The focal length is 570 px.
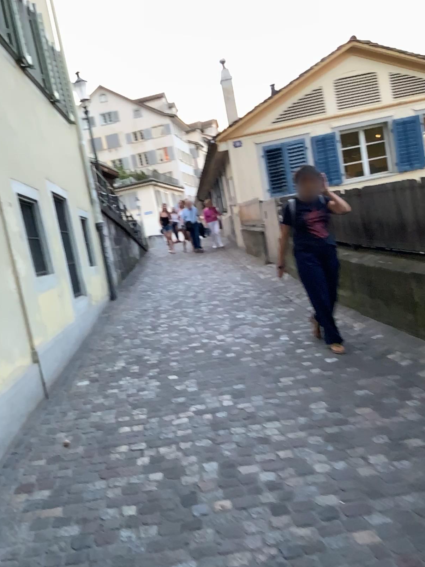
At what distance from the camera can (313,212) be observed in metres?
4.84

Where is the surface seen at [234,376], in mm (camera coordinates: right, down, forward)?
(175, 739, 4461)

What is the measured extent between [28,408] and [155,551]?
7.27 feet

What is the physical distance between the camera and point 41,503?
278cm

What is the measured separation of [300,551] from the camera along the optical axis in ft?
7.10

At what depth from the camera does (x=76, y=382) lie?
4859 millimetres

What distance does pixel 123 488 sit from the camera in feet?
9.33

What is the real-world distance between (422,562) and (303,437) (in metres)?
1.18

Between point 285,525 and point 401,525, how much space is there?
18.3 inches

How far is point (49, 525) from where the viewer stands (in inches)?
101

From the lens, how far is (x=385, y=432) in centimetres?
310

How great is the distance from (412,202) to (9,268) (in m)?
3.24

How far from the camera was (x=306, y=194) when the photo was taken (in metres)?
4.75

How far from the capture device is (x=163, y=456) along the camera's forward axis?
10.4 feet

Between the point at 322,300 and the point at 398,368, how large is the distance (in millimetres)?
1011

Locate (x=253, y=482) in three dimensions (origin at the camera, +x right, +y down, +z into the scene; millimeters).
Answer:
(199, 972, 2739)

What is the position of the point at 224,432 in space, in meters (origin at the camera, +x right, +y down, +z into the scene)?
(0.07, 0.90, 3.39)
